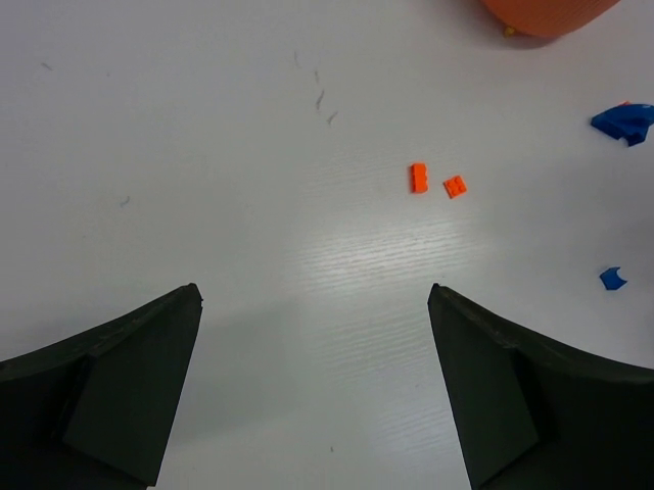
Work out how far the surface at (168, 67) is from the surface at (349, 71).
A. 87 millimetres B. 52 millimetres C. 241 millimetres D. 145 millimetres

D.

Camera distance of the surface at (168, 67)?
A. 76 millimetres B. 38 millimetres C. 306 millimetres D. 153 millimetres

C.

Does the surface at (114, 336) appear deeper in the image than the surface at (482, 258)?
A. Yes B. No

B.

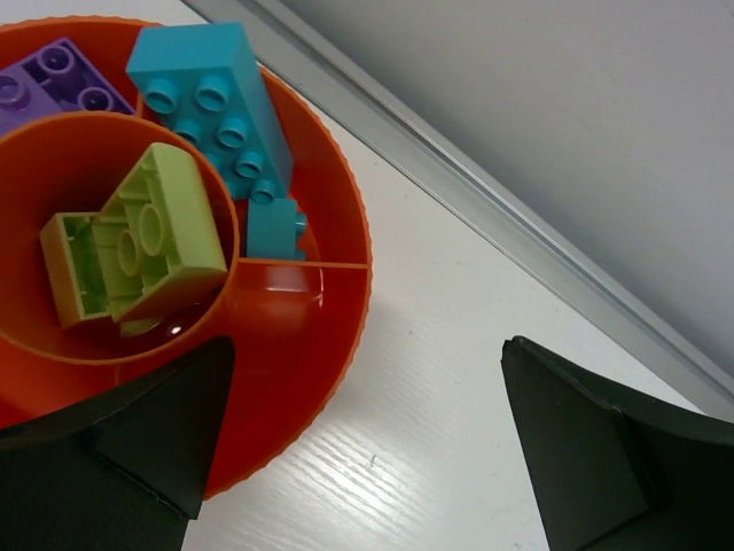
Work out how far the surface at (502, 286) is from the surface at (481, 31).
A. 142 millimetres B. 249 millimetres C. 81 millimetres D. 436 millimetres

A.

Camera distance of the surface at (240, 117)?
A. 61 millimetres B. 90 millimetres C. 42 millimetres D. 132 millimetres

D.

Does the surface at (481, 31) appear deeper in the image than the surface at (502, 286)?
A. No B. Yes

A.

